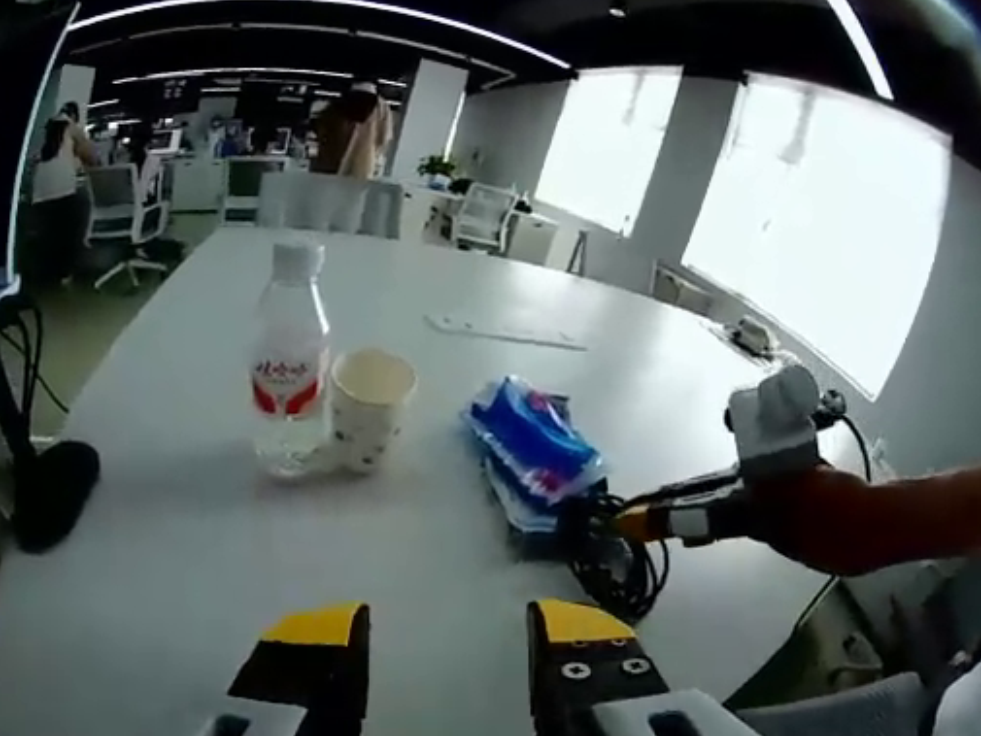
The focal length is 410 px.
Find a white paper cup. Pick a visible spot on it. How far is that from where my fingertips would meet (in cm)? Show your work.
Where the fingertips would meet: at (440, 583), depth: about 12.4 cm
White paper cup: at (373, 381), depth: about 33.1 cm
Ahead = object depth - fingertip depth = 33.1 - 12.4 = 20.7 cm
Right of the fingertips: about -5.9 cm
Down from the fingertips: about -8.6 cm
Distance = sqrt(ahead^2 + right^2 + down^2) = sqrt(20.7^2 + (-5.9)^2 + (-8.6)^2) = 23.2 cm
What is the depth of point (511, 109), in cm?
444.8
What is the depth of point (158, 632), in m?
0.172
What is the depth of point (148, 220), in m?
1.938
